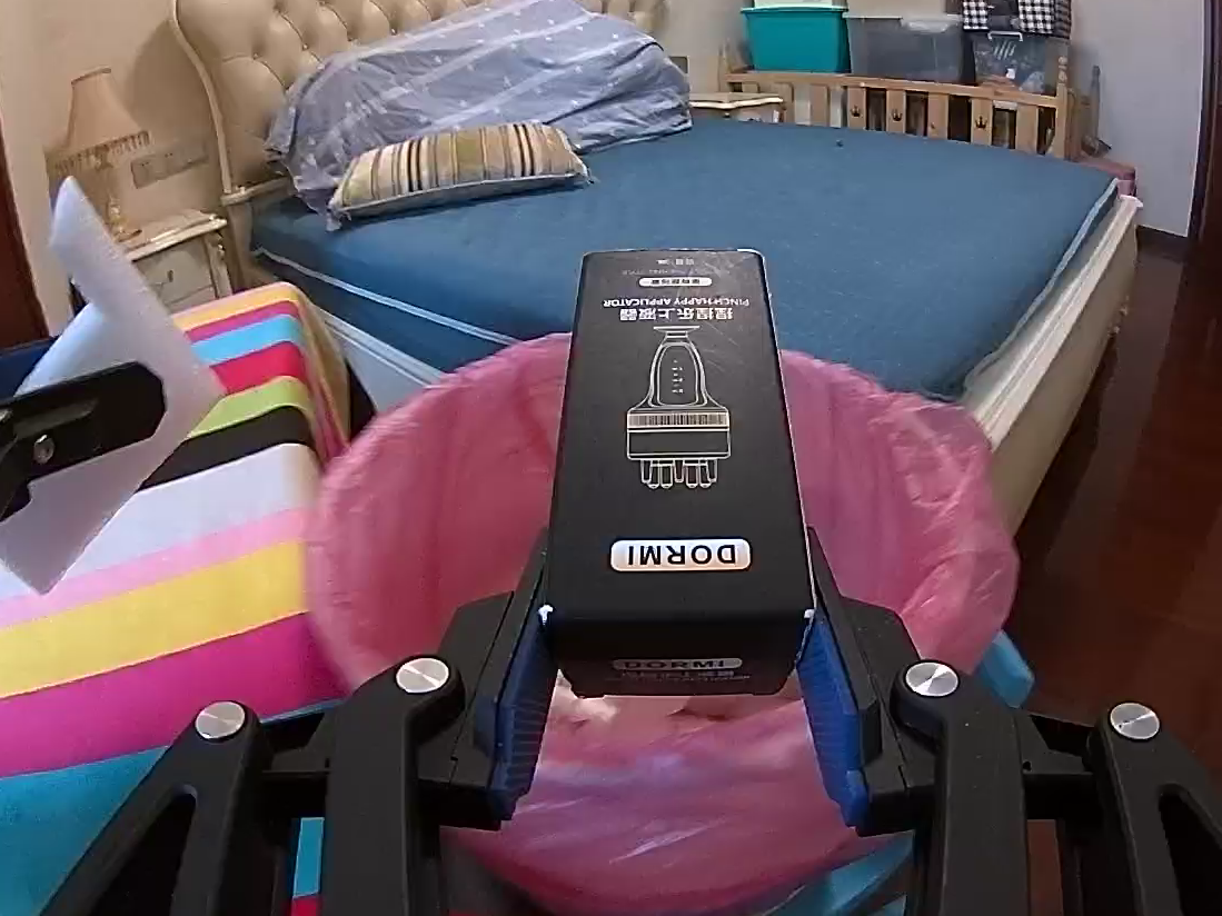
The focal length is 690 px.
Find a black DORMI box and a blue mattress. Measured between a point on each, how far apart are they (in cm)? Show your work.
Black DORMI box: pixel (681, 581), depth ≈ 9.4 cm
Blue mattress: pixel (908, 256), depth ≈ 87.8 cm
Offset in the image plane ≈ 36.6 cm
Depth offset = 87.8 − 9.4 = 78.4 cm
Straight-line distance = √(offset in the image plane² + depth offset²) = √(36.6² + 78.4²) = 86.5 cm
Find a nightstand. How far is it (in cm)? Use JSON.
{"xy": [180, 256], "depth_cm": 138.6}
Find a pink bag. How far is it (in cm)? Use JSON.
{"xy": [699, 813], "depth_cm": 13.0}
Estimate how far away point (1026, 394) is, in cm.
72.6
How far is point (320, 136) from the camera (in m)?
1.46
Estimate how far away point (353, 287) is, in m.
1.17
